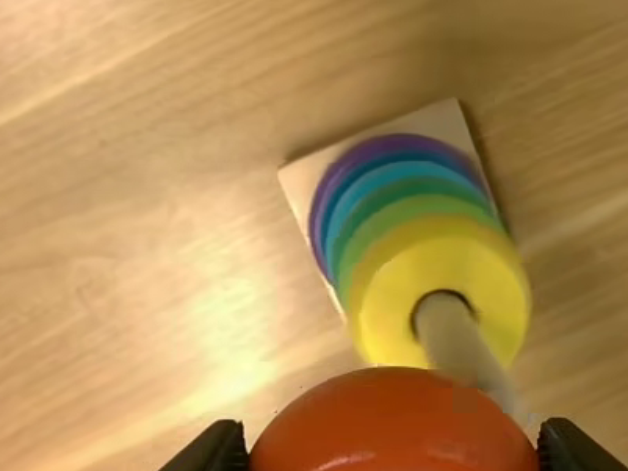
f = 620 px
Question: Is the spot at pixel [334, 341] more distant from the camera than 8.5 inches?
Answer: Yes.

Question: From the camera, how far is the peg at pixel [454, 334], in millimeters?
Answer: 138

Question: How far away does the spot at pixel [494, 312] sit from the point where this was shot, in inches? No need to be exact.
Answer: 6

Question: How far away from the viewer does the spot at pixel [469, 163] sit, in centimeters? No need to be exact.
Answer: 25

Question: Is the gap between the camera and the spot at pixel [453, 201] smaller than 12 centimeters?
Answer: No.

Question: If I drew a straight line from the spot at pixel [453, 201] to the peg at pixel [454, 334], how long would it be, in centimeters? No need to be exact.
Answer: 6

